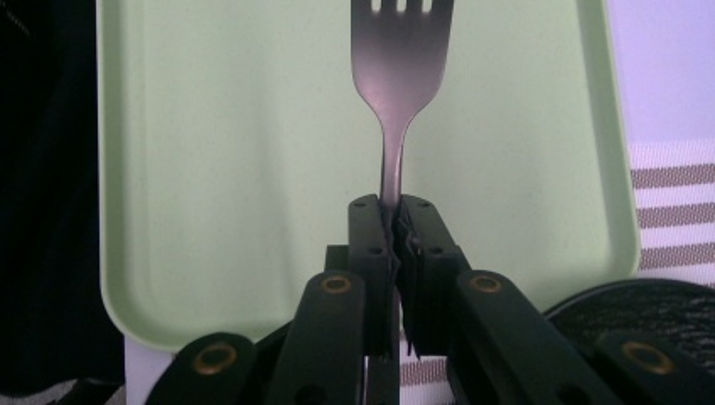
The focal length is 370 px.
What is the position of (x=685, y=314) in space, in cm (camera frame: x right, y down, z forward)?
(16.6, 5.6, 18.3)

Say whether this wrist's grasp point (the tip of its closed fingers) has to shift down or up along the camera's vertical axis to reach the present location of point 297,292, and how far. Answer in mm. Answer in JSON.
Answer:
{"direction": "down", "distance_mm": 37}

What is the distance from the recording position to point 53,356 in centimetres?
25.6

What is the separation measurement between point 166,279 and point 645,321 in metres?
0.241

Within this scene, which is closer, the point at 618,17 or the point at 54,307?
the point at 618,17

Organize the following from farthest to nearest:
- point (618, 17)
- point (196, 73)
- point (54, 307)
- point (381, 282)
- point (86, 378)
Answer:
point (86, 378) > point (54, 307) > point (618, 17) > point (196, 73) > point (381, 282)

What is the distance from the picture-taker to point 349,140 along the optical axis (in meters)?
0.196

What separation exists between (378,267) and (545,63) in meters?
0.192

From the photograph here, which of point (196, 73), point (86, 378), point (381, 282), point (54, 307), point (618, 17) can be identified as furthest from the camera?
point (86, 378)

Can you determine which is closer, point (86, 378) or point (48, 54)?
point (48, 54)

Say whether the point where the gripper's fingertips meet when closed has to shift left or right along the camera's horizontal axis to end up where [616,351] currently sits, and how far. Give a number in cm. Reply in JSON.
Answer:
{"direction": "right", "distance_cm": 3.1}

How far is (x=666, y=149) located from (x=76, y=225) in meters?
0.369

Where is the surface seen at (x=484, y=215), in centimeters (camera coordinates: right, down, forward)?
(7.0, 0.6, 19.7)

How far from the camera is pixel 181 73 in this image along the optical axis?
192mm

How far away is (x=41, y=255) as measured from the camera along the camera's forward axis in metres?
0.234

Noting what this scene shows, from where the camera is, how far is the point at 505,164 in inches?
7.92

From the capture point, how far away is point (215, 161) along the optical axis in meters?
0.189

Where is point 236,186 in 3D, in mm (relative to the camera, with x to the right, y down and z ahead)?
(-61, -9, 188)

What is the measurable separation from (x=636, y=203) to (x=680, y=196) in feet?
0.091

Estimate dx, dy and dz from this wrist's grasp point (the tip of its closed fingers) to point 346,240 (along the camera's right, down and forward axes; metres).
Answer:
(-0.014, 0.011, 0.077)

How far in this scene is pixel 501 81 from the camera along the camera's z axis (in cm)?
20.6

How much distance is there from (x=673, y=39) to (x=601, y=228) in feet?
0.421

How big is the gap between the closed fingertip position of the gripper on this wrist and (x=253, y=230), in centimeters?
9.7

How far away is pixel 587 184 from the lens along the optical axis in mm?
203

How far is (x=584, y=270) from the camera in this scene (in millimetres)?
198

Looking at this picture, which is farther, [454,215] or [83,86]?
[83,86]

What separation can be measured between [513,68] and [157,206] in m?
0.207
